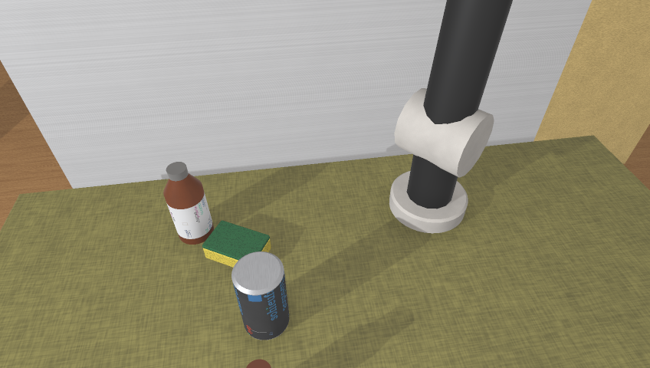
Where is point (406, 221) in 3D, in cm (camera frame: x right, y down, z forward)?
(14.1, 6.4, 73.9)

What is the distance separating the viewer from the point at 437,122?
624 mm

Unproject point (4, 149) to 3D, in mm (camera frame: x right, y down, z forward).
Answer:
(-1457, -159, 1946)

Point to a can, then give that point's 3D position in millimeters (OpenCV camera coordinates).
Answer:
[261,294], at (-77, 134, 518)

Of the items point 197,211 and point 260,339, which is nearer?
point 260,339

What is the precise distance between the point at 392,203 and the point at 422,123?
0.578ft

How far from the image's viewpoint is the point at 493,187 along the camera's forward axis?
2.700 ft

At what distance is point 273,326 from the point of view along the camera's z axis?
575 millimetres

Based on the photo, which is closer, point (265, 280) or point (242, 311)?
point (265, 280)

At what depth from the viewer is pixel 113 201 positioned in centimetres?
79.9

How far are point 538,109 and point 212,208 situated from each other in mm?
860

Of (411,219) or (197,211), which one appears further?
(411,219)

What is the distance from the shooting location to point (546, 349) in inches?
23.15

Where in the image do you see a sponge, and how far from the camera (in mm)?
(234, 243), 684 mm

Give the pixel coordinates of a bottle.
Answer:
(187,205)

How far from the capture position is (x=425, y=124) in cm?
63.5

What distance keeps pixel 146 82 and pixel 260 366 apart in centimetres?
66.3

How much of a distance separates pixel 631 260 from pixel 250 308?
0.615m

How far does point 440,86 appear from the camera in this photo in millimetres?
594

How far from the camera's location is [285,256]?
70.5 centimetres
